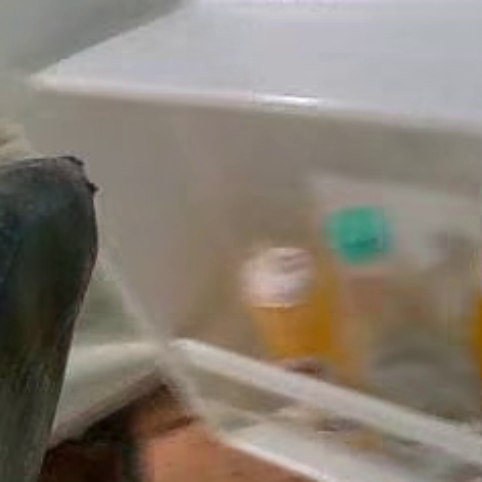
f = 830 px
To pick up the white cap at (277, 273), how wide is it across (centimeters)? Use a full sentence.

For the white cap at (277, 273), the width is 3.5 cm.

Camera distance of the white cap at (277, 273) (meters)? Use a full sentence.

The camera is separated from the white cap at (277, 273) by 0.488 m.

